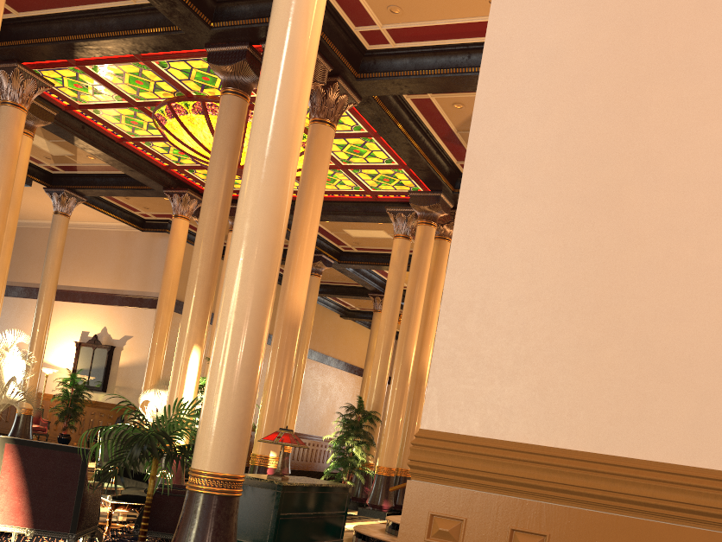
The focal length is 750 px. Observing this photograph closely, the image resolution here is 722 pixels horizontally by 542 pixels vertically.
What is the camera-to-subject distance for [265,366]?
80.8 ft

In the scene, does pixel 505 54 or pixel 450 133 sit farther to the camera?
pixel 450 133

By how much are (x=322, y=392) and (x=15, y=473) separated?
74.4 ft

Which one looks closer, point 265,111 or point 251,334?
point 251,334

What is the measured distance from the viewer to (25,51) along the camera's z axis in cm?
1159

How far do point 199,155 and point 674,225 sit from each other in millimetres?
11712

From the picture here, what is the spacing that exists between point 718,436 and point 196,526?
3.43 m

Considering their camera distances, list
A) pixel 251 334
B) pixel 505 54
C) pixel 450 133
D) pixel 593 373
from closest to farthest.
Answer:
pixel 593 373 < pixel 505 54 < pixel 251 334 < pixel 450 133

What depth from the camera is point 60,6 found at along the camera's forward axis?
427 inches

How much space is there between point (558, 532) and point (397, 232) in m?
12.7

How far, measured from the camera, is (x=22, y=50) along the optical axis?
38.0ft

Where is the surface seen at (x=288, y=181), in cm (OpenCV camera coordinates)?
(-49, -58, 534)

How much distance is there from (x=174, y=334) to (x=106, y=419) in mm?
2996

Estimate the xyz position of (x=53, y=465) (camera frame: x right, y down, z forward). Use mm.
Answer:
(-2260, 1426, 5546)

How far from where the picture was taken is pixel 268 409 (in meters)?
9.72

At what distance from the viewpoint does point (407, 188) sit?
1491 cm

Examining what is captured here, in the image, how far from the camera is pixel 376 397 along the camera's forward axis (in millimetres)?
14353

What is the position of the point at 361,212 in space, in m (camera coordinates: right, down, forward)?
(-0.01, -1.17, 16.10)

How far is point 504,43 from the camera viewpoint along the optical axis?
10.4ft

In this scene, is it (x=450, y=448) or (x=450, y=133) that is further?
(x=450, y=133)

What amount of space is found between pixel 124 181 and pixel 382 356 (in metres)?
7.08

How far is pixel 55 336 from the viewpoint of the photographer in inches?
877

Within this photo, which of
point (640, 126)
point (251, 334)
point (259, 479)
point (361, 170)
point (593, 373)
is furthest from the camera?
point (361, 170)
